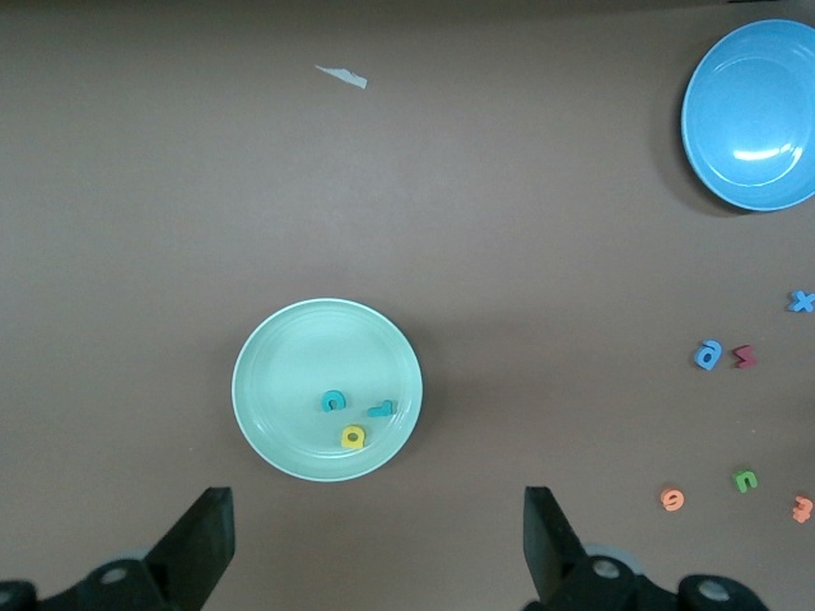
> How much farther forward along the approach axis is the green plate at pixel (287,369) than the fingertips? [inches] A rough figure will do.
Around 14 inches
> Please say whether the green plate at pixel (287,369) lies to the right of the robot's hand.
No
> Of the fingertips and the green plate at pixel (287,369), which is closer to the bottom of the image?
The fingertips
